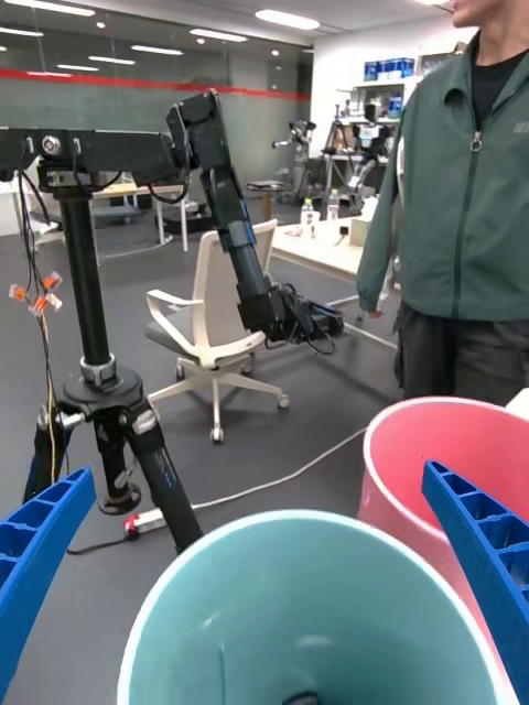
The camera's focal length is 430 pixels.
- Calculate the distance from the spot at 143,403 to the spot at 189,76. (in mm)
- 7270 millimeters.
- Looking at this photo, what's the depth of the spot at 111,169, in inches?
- 17.1 inches.
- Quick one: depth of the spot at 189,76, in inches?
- 252.4 inches.
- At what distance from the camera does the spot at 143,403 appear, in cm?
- 57.1 centimeters.
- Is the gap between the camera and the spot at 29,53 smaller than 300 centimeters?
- No.
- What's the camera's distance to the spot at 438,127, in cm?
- 90.7 centimeters.
